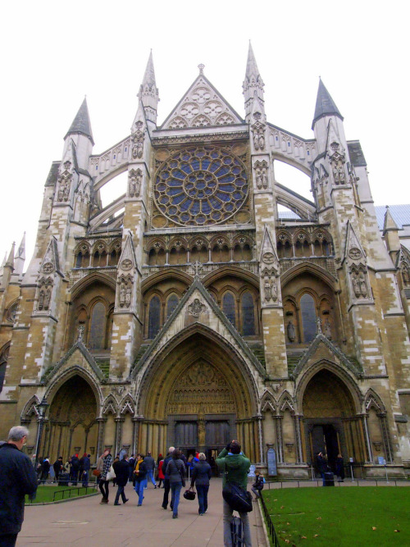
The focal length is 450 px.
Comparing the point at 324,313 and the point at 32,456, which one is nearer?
the point at 32,456

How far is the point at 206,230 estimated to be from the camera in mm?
26516

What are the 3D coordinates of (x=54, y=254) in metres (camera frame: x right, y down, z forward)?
(-8.52, -1.07, 25.30)

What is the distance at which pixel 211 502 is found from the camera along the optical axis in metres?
12.9

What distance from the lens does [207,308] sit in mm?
23141

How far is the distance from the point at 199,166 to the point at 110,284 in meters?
10.2

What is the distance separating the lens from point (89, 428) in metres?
23.2

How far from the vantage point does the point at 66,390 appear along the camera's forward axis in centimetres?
2327

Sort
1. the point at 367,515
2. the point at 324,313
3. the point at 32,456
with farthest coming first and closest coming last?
the point at 324,313 → the point at 32,456 → the point at 367,515

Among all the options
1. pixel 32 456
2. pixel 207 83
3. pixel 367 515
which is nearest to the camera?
pixel 367 515

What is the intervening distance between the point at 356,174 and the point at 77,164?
17880mm

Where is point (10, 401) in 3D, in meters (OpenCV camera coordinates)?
(-10.04, 6.60, 23.05)

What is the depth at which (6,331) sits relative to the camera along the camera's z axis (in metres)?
32.8

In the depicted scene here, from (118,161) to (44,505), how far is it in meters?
22.8

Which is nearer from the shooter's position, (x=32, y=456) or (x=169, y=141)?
(x=32, y=456)

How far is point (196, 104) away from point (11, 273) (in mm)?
19326

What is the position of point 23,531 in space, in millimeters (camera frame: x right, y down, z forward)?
(-3375, 4785, 8305)

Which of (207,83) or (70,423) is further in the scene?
(207,83)

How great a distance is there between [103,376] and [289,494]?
37.3ft

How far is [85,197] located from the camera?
28500mm

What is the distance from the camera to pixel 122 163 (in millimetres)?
29984

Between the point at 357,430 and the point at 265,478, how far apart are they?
494 centimetres

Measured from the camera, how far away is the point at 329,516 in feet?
30.4
